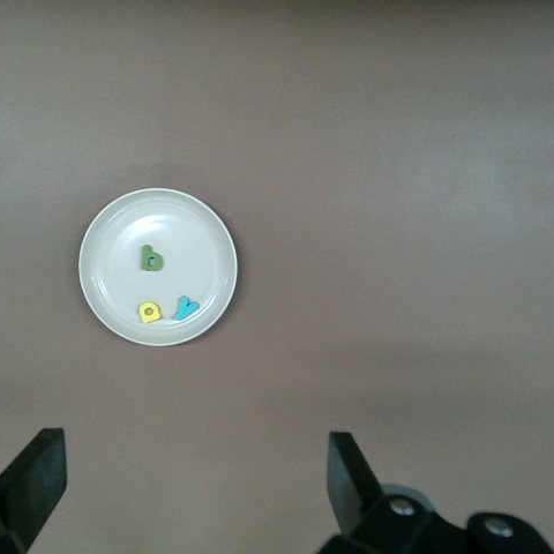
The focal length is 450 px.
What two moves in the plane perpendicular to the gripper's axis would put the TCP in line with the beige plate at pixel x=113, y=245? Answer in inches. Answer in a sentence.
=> The sideways and vertical offset from the gripper's axis to the beige plate at pixel x=113, y=245 is 5.3 inches left and 2.2 inches up.
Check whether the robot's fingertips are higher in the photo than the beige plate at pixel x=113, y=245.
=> No.
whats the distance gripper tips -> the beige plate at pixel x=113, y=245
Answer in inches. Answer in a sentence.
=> From the end effector fingertips to the beige plate at pixel x=113, y=245 it is 17.6 inches.
